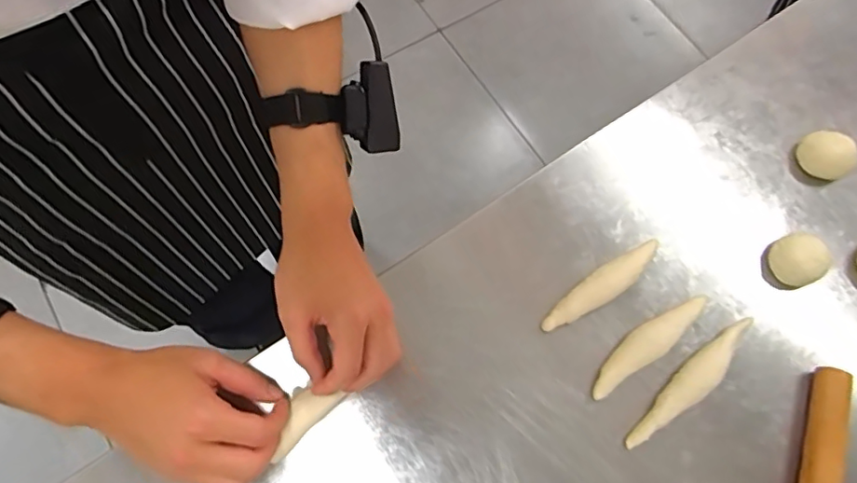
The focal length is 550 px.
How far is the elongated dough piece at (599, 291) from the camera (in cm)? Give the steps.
Edges: (540, 326), (657, 249)
True span ≈ 12.6 cm
Span in pixels = √((657 - 540)² + (326 - 249)²) = 140 px
Distance = focal length × true span / span in pixels = 550 × 12.6 / 140 = 49.5 cm
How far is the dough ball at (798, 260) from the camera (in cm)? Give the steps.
Edges: (766, 260), (832, 260)
True span ≈ 6.2 cm
Span in pixels = 832 - 766 = 66 px
Distance = focal length × true span / span in pixels = 550 × 6.2 / 66 = 51.7 cm
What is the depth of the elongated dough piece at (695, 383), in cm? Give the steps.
Edges: (752, 320), (625, 447)
True span ≈ 15.5 cm
Span in pixels = √((752 - 625)² + (447 - 320)²) = 180 px
Distance = focal length × true span / span in pixels = 550 × 15.5 / 180 = 47.4 cm
